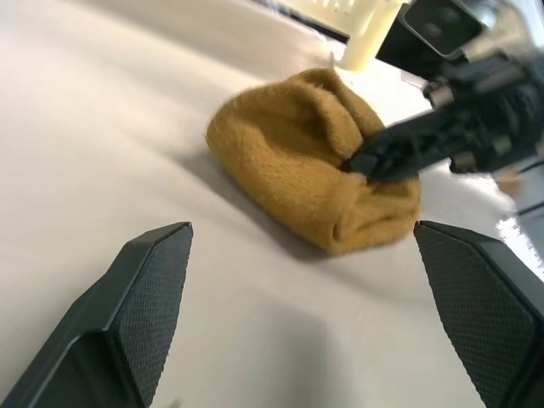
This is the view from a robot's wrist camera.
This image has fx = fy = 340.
range to pixel column 450, row 155: 17.3 cm.
depth reading for pixel column 288, row 204: 14.1 cm.
closest between pixel column 229, row 385 and pixel column 501, row 22: Pixel column 229, row 385.
camera range to pixel column 450, row 115: 16.4 cm.
range pixel column 450, row 155 to pixel column 450, row 115: 2.1 cm.
distance from camera to pixel column 426, row 243: 9.6 cm.
depth to pixel column 434, row 106: 17.3 cm.
